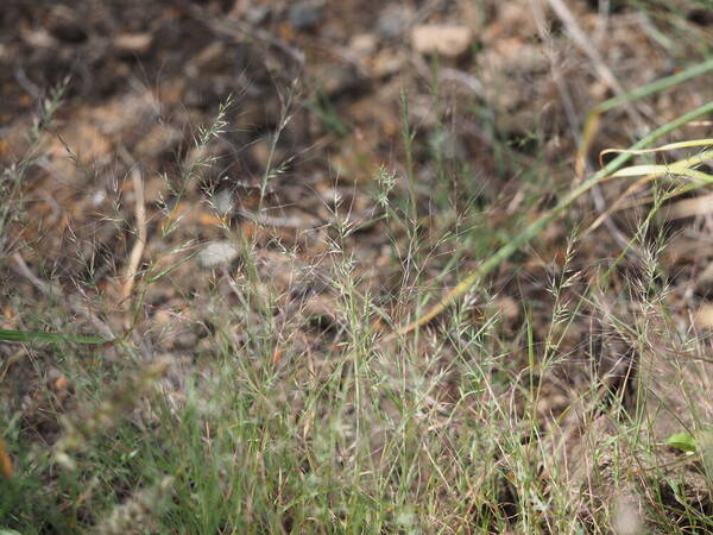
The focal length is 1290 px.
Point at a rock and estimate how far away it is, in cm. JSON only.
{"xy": [441, 39], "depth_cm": 90.9}
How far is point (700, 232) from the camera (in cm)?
78.0
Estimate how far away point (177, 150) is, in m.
0.831
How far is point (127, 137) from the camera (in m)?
0.851
